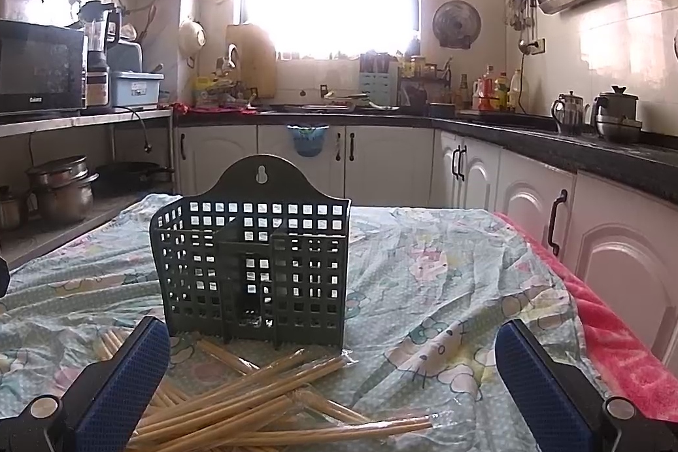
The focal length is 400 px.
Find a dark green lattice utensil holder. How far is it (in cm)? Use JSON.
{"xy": [255, 269], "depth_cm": 33.8}
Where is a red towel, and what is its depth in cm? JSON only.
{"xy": [631, 358], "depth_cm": 28.9}
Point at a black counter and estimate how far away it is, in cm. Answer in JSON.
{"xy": [664, 174], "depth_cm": 35.4}
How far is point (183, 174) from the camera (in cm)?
187.9
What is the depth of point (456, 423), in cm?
24.3
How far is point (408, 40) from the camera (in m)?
2.235
